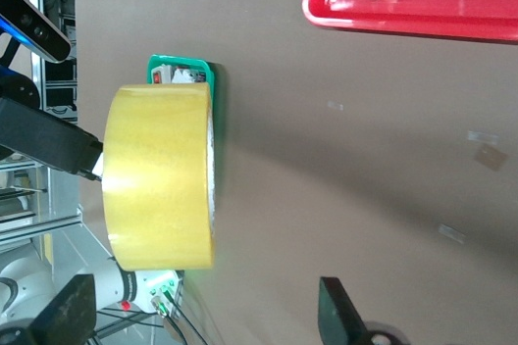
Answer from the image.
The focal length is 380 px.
(1) How far off are the gripper fingertips from the tape at column 158, row 174?
Solution: Roughly 13.0 centimeters
